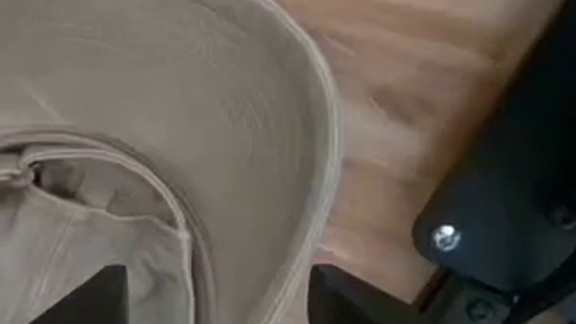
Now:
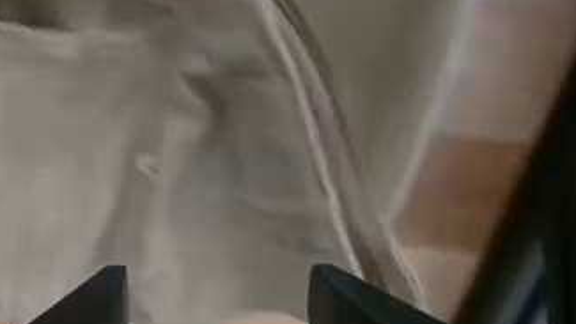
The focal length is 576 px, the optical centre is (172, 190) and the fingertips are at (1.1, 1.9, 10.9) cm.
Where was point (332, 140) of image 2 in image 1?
out of view
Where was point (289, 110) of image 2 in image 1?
[184, 310]
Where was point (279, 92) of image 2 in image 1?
[182, 298]
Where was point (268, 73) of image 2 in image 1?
[180, 285]
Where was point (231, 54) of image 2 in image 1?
[165, 265]
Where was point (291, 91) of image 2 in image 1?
[187, 300]
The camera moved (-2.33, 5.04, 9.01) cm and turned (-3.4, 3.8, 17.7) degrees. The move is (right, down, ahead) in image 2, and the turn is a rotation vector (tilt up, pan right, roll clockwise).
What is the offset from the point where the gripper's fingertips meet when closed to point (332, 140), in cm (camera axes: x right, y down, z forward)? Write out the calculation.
Same point in image 1: out of view, so can't triangulate
Estimated depth ≈ 14.9 cm
Right of the camera = (x - centre x) × depth / focal length = (332 - 172) × 14.9 / 576 = 4.1 cm
Down from the camera = (y - centre y) × depth / focal length = (140 - 190) × 14.9 / 576 = -1.3 cm
Offset = (right, down, depth) - fingertips = (4.1, -1.3, 14.9) - (1.1, 1.9, 10.9) = (3.0, -3.2, 4.0) cm
Between the fingers? no
